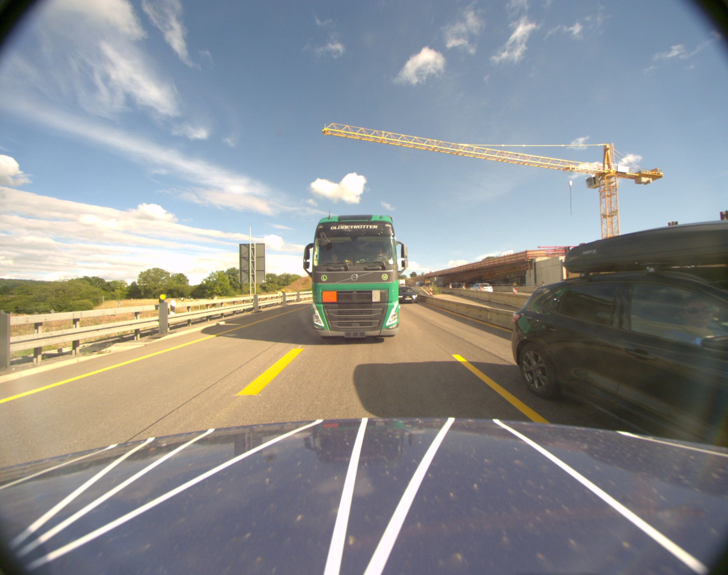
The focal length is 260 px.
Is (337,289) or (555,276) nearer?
(555,276)

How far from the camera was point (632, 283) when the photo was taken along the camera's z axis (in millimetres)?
2579

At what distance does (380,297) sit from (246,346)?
4407 millimetres

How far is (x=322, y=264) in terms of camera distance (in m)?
8.03

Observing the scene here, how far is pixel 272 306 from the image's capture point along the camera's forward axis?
2196cm

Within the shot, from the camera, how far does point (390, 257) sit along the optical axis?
729 centimetres

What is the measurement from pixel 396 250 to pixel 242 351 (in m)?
5.17

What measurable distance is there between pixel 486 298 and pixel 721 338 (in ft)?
69.2

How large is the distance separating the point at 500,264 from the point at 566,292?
4837 cm

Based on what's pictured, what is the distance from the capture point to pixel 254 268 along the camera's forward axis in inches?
764

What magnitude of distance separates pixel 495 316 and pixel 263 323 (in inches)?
421

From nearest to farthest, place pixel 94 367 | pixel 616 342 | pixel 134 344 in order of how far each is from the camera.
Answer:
pixel 616 342 → pixel 94 367 → pixel 134 344

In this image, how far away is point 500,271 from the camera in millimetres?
50324

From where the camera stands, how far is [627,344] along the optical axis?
8.38 ft

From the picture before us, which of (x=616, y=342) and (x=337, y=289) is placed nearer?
(x=616, y=342)

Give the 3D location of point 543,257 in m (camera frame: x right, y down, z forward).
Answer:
(26.30, -4.90, 37.83)

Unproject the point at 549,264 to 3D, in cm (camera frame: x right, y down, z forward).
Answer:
(279, -39, 387)

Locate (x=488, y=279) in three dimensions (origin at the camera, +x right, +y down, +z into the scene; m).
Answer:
(27.03, -2.29, 55.94)

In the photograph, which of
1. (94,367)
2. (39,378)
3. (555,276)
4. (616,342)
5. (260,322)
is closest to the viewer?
(616,342)

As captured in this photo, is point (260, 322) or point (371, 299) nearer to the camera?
point (371, 299)

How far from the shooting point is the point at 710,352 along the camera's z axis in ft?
8.47

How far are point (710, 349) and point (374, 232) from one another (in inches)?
226

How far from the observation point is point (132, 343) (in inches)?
350
